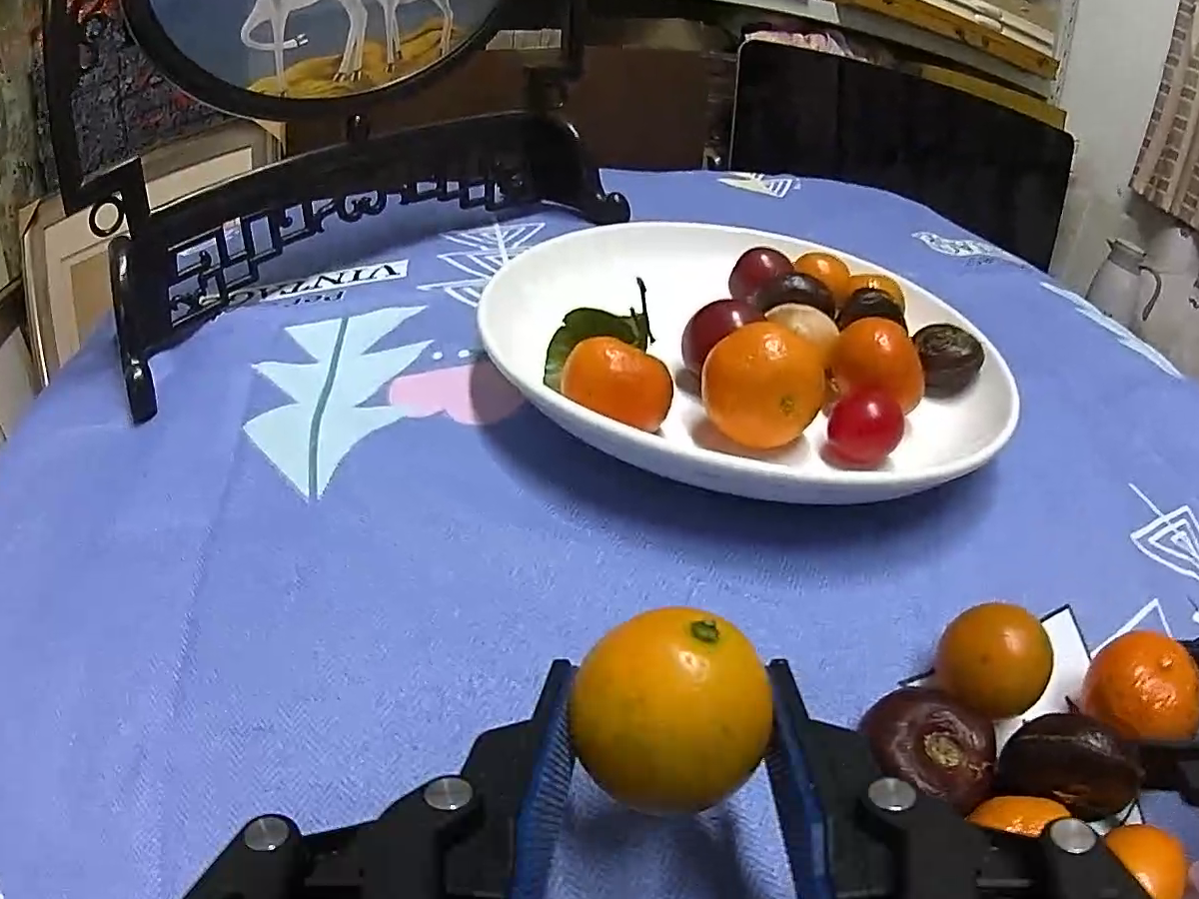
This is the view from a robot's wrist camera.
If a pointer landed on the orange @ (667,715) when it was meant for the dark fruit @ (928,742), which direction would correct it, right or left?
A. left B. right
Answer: B
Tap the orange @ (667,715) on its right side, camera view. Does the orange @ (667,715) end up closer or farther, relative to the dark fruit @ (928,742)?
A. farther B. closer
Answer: A
